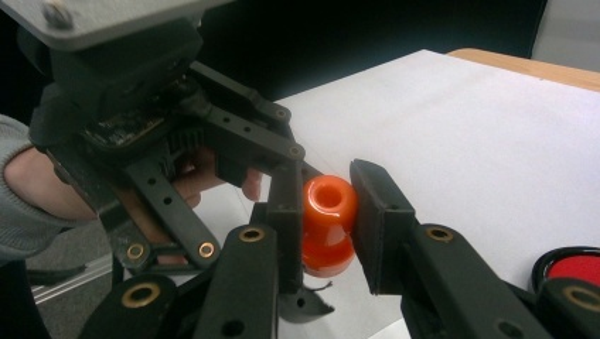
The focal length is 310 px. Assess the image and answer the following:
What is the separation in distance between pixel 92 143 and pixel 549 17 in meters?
1.845

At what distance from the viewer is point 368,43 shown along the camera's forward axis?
2.160 feet

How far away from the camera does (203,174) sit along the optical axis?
0.168 meters

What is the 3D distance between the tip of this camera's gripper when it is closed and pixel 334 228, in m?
0.025

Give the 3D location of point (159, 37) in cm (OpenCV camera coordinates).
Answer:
(-4.5, -4.2, 9.7)

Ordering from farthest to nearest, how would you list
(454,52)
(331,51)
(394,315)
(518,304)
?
(331,51) → (454,52) → (394,315) → (518,304)

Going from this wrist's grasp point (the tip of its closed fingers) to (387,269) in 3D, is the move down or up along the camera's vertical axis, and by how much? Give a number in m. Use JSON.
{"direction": "down", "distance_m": 0.018}

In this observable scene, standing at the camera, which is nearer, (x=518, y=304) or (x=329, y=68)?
(x=518, y=304)

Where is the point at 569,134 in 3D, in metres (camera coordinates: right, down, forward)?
(0.250, -0.032, 0.282)

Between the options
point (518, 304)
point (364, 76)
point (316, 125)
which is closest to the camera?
point (518, 304)

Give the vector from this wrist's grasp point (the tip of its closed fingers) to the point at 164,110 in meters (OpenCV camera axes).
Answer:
(-0.064, -0.030, 0.013)

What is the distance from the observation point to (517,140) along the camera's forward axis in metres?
0.288

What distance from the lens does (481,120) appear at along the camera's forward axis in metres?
0.325

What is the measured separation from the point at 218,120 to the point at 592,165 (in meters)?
0.294

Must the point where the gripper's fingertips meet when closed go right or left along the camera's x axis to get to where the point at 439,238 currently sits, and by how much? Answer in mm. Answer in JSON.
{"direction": "right", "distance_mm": 22}

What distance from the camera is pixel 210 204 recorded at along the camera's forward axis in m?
0.294

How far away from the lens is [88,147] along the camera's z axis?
11.1 centimetres

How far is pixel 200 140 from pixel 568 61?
1.802 m

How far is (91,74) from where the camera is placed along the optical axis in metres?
0.087

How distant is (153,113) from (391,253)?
0.103m

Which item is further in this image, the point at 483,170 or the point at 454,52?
the point at 454,52

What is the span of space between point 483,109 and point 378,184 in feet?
1.068

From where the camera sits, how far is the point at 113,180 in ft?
0.364

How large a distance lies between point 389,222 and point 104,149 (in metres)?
0.100

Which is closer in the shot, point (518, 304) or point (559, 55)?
point (518, 304)

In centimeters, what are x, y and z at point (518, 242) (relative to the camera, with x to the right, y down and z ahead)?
(14.7, 4.9, 20.4)

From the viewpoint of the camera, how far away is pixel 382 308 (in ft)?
0.609
